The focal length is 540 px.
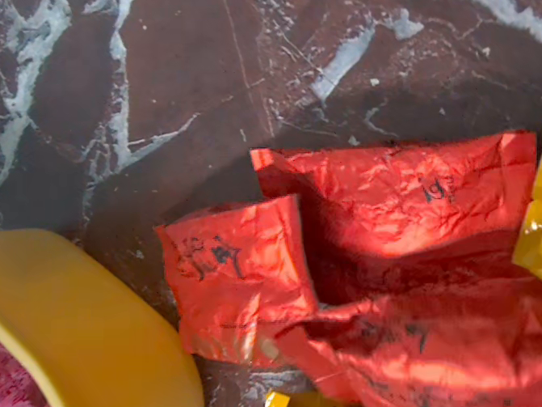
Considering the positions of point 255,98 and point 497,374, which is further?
point 255,98

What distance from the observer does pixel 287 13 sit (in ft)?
0.707

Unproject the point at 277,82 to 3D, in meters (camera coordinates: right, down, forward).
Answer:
(0.005, -0.044, 0.223)

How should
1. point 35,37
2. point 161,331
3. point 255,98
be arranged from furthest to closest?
1. point 35,37
2. point 161,331
3. point 255,98

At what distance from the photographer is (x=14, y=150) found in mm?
341

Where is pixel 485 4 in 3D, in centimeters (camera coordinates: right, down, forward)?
(6.8, -6.0, 16.3)

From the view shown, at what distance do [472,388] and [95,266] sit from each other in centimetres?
20.0

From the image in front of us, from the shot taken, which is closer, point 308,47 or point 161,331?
point 308,47

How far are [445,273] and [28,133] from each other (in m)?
0.242

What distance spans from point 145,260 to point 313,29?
0.136 metres

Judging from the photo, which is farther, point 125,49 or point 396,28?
point 125,49

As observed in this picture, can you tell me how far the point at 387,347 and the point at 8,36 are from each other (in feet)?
0.849

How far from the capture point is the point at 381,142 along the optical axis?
0.196 meters

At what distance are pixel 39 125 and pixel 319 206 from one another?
0.188 meters

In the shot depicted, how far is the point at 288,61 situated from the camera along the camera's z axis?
21.8 centimetres

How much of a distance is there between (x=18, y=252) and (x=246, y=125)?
0.114 meters

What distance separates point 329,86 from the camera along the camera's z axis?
208 millimetres

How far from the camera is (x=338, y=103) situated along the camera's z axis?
0.206m

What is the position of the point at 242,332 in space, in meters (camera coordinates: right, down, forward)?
(-0.008, 0.044, 0.214)

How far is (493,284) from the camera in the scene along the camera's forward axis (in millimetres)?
152

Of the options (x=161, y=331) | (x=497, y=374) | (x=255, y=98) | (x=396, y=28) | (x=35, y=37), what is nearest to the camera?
(x=497, y=374)

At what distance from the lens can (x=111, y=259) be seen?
0.999 feet

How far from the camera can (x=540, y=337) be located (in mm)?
134
